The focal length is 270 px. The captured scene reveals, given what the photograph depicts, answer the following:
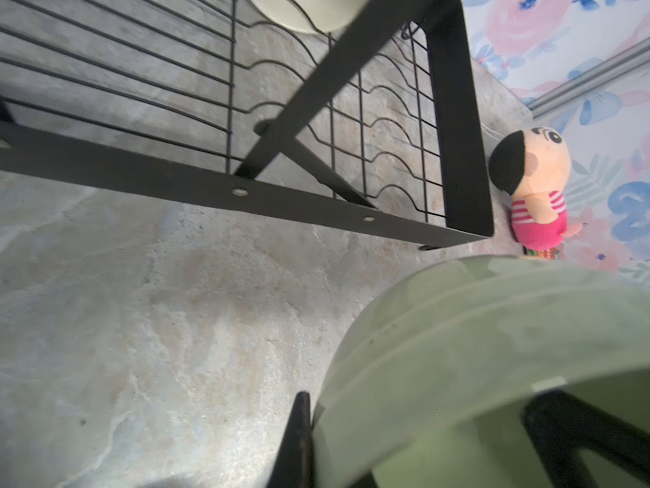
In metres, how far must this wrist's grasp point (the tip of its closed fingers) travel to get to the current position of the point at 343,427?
0.037

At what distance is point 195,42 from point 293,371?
0.824 feet

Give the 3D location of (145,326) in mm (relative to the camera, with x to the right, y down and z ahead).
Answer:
(-111, 48, 167)

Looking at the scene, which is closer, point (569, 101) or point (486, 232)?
point (486, 232)

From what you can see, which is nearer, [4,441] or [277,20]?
[4,441]

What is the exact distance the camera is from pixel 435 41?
356 millimetres

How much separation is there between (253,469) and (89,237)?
0.177 m

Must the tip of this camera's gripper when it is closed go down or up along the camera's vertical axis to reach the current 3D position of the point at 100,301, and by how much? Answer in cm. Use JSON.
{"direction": "up", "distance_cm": 2.1}

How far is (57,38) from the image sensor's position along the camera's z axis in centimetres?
16.6

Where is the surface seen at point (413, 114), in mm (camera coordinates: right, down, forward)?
(113, -154, 351)

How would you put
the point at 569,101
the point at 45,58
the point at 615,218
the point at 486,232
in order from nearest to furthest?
the point at 45,58
the point at 486,232
the point at 615,218
the point at 569,101

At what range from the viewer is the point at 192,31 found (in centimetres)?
21.2

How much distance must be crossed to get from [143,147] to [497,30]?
59.9cm

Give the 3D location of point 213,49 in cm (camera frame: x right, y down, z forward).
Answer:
(-8.8, -14.4, 21.8)

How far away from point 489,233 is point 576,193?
48.1cm

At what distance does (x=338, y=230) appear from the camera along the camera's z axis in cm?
26.0

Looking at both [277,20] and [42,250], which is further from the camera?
[277,20]

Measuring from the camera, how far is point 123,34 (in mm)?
186

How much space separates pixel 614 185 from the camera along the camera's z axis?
537 mm

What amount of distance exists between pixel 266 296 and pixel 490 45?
0.604m

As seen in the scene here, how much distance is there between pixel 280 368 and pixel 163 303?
9.4 cm

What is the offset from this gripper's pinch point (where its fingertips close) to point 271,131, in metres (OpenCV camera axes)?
(-0.021, -0.096, 0.019)

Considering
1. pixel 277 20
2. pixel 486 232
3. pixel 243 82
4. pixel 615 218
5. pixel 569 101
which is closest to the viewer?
pixel 243 82

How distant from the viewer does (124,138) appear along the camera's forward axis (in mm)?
177

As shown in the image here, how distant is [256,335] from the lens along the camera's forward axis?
203 millimetres

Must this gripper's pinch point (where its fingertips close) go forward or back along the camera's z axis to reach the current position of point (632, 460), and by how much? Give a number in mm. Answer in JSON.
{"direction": "back", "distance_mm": 35}

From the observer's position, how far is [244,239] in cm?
21.0
